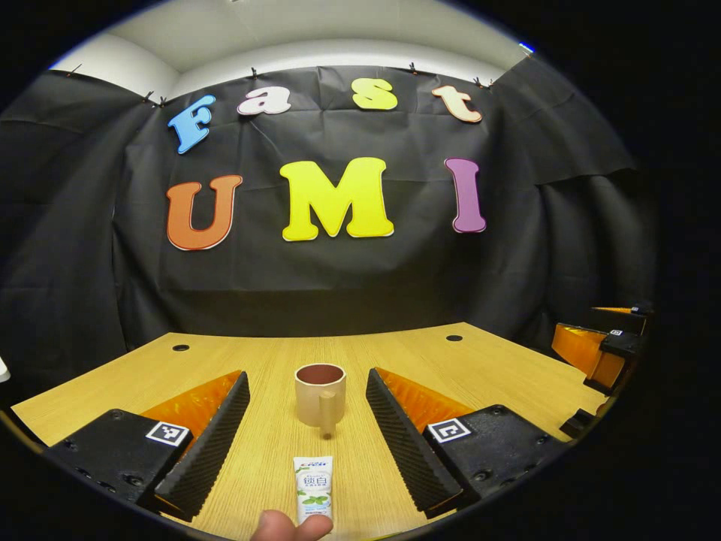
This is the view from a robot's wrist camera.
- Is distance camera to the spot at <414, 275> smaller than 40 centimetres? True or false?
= false
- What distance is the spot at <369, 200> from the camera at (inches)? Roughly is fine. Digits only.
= 28
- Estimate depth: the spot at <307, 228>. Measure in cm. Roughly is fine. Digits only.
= 68
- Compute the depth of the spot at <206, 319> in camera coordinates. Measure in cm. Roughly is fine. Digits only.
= 62
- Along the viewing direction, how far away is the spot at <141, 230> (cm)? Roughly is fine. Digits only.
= 54
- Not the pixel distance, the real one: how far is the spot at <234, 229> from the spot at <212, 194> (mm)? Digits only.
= 169
